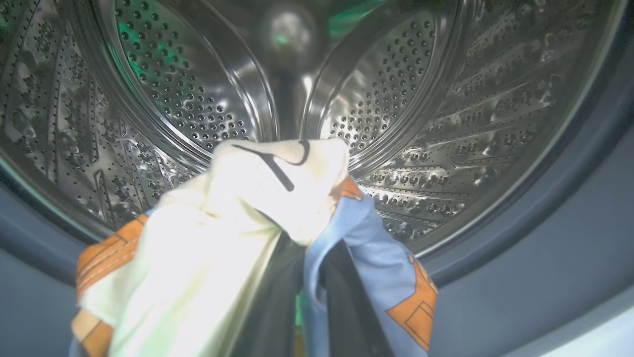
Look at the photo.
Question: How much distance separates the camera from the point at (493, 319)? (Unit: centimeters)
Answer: 13.1 cm

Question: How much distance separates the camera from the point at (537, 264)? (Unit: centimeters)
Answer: 12.7 cm

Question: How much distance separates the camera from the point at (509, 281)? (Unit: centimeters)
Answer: 13.4 cm

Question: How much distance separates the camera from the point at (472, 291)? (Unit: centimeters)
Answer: 14.5 cm

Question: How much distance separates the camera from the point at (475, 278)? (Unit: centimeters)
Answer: 14.8 cm

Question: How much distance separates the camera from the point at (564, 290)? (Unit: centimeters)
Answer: 11.4 cm

